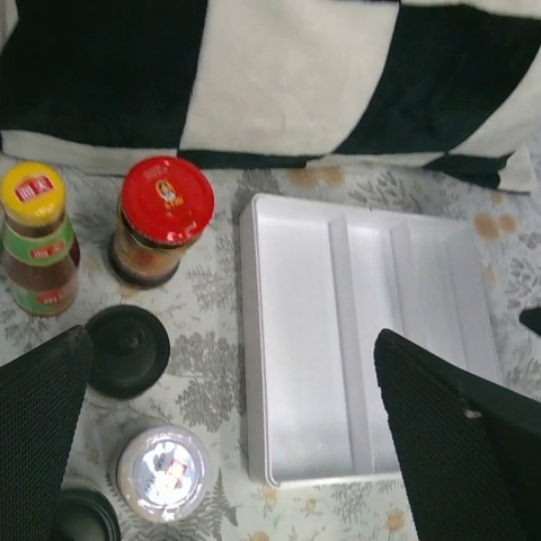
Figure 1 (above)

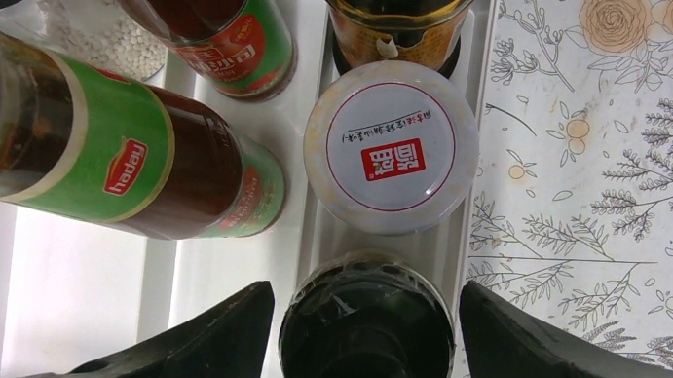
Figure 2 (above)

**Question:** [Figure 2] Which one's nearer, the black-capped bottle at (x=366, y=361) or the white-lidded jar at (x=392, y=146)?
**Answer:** black-capped bottle

